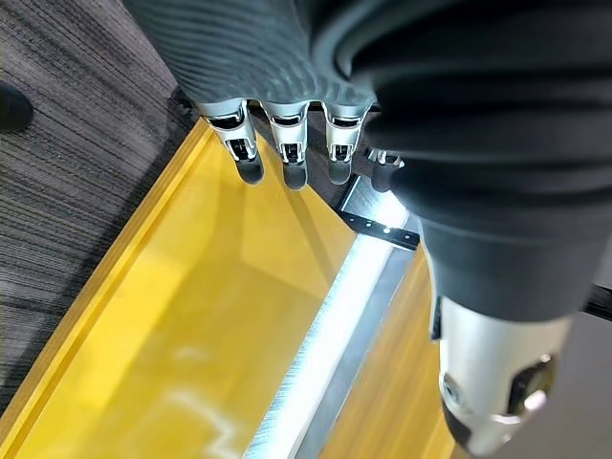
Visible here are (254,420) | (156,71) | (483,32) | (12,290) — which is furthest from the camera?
(254,420)

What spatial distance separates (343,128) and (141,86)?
19.38 inches

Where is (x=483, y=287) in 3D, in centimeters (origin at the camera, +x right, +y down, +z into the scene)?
(3.5, 0.8, 6.1)

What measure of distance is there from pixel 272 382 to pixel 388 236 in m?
0.411

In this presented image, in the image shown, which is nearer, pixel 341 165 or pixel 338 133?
pixel 338 133

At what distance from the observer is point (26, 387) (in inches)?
12.59

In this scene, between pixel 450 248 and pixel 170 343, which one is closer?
pixel 450 248

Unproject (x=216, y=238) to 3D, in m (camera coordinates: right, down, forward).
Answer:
(-0.137, -0.012, 0.427)

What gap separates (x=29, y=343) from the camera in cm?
45.8

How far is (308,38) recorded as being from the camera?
6.1cm

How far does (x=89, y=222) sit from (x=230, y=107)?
1.638 feet

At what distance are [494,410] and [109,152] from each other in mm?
584

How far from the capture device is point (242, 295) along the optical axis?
1.599 feet

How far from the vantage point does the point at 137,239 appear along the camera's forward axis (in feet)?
1.152

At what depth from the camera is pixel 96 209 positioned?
19.19 inches

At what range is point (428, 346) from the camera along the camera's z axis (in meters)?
0.142

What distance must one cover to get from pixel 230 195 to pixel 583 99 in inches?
16.62

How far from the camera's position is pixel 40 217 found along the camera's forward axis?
43.7cm

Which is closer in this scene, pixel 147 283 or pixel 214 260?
pixel 147 283

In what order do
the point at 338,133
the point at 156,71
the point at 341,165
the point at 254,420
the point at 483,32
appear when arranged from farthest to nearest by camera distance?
the point at 254,420, the point at 156,71, the point at 341,165, the point at 338,133, the point at 483,32

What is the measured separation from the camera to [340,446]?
135 millimetres

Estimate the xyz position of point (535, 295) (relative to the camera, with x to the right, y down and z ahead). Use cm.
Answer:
(4.2, 0.9, 5.7)

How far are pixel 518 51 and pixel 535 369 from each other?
0.062m
